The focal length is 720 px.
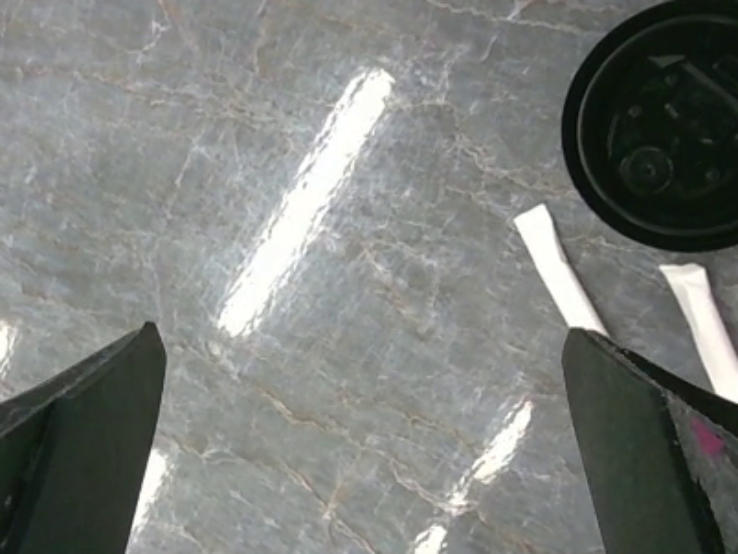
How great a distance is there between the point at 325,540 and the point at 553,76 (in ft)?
0.779

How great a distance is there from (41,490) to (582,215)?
24.1 cm

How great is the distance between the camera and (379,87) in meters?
0.310

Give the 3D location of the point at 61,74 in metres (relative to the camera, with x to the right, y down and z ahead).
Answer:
(-0.157, -0.104, 0.361)

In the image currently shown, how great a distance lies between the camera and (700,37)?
0.836 feet

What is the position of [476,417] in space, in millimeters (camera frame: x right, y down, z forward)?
(47, 61, 318)

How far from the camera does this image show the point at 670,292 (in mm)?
285

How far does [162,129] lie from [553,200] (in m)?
0.189

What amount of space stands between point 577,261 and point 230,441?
18.9cm

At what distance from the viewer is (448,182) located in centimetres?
30.7

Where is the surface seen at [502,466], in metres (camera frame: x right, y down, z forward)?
(0.058, 0.083, 0.317)

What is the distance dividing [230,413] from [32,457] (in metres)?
0.269

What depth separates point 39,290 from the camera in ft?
1.263

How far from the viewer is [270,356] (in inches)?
13.62

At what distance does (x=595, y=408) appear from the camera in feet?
0.433

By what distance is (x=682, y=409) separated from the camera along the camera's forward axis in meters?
0.099

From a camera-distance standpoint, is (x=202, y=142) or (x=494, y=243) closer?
(x=494, y=243)

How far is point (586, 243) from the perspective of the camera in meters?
0.292

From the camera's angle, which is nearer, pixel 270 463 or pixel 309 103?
pixel 309 103

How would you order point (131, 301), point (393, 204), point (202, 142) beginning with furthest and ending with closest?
1. point (131, 301)
2. point (202, 142)
3. point (393, 204)

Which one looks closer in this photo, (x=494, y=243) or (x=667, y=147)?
(x=667, y=147)

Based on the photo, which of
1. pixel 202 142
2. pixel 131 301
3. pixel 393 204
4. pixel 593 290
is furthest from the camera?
pixel 131 301

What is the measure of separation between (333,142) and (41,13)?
173 mm
